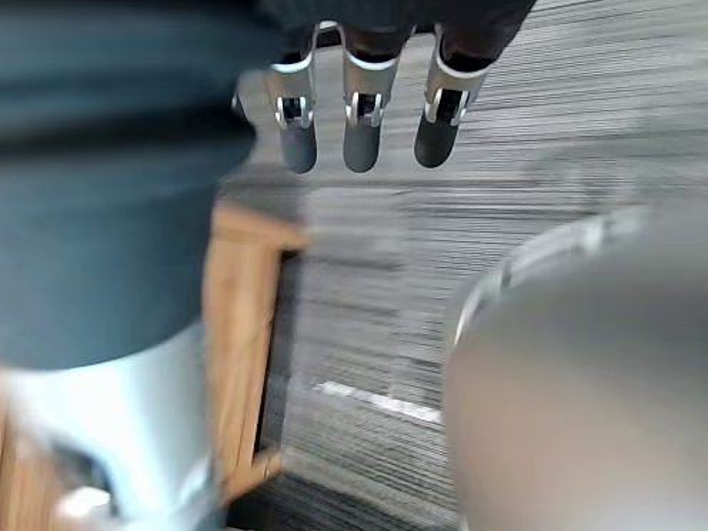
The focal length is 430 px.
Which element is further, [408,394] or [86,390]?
[408,394]

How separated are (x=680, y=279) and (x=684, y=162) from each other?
572 millimetres

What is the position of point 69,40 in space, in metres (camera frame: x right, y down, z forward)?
(-0.030, -0.024, 0.044)

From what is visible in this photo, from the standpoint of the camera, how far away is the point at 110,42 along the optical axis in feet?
0.151

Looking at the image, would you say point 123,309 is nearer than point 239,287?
Yes

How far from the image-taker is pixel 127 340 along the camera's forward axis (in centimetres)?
7.2

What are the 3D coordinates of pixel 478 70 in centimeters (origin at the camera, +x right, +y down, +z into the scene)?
(3.3, -5.2, 11.8)

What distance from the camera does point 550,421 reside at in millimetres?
131

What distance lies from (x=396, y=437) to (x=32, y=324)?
0.720m

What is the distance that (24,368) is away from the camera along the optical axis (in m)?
0.071

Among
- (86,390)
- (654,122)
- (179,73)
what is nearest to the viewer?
(179,73)

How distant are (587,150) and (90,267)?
701 mm

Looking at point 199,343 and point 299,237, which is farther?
point 299,237

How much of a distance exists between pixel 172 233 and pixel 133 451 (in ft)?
0.162

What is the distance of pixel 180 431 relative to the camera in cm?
8.8

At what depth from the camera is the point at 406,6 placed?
0.220ft

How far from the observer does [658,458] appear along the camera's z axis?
11.3cm

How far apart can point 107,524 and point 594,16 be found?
80.0 centimetres

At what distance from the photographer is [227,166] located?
6.5cm

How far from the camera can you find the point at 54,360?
0.070 m

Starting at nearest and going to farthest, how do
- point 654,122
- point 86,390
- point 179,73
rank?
point 179,73 < point 86,390 < point 654,122

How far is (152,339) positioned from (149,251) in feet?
0.061

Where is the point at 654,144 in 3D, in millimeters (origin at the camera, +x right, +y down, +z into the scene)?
(402, -162, 601)
